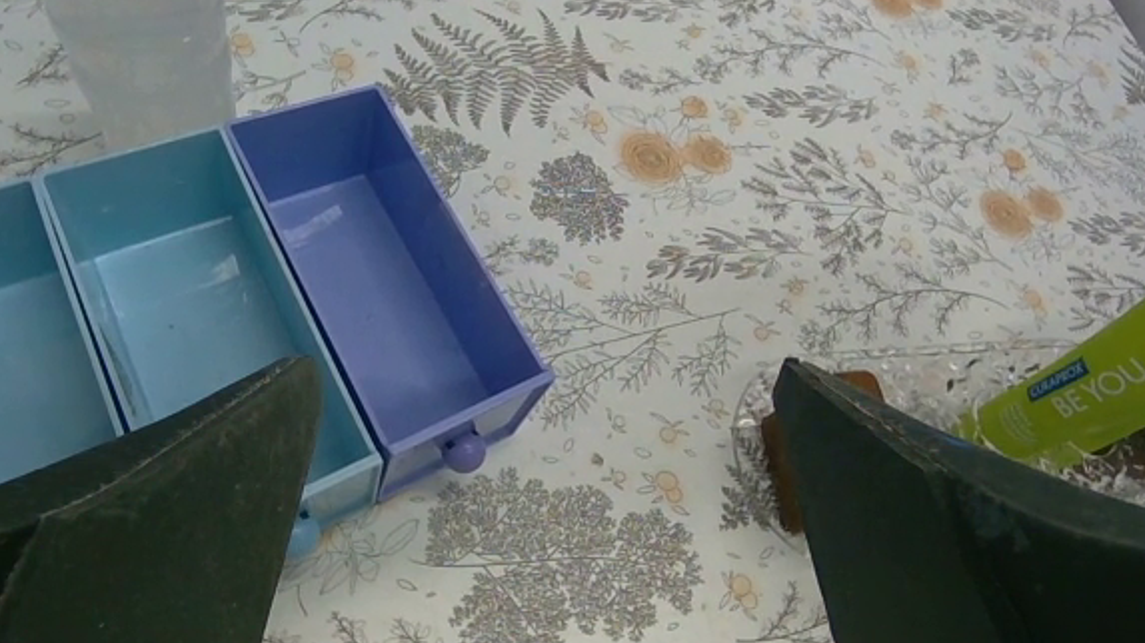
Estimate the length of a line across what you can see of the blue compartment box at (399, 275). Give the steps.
Physical size ≈ 18.0 cm
Edges: (325, 99), (478, 464)
Size in the image = √((478 − 325)² + (464 − 99)²) = 396 px
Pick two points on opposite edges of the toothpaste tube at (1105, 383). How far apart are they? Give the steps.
Physical size ≈ 4.1 cm
Edges: (1080, 345), (1136, 430)
Size in the image = √((1136 − 1080)² + (430 − 345)²) = 102 px
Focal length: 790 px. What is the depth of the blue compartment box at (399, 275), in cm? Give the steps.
Depth = focal length × physical size ÷ size in the image = 790 × 18.0 ÷ 396 = 35.9 cm
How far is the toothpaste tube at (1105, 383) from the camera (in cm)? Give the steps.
Depth = focal length × physical size ÷ size in the image = 790 × 4.1 ÷ 102 = 31.8 cm
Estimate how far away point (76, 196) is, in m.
0.33
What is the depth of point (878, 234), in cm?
50.3
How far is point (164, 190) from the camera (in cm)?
35.3
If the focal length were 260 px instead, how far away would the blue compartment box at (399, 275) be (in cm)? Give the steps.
Depth = focal length × physical size ÷ size in the image = 260 × 18.0 ÷ 396 = 11.8 cm
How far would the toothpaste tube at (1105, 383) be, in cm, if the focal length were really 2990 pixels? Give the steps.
Depth = focal length × physical size ÷ size in the image = 2990 × 4.1 ÷ 102 = 120.2 cm
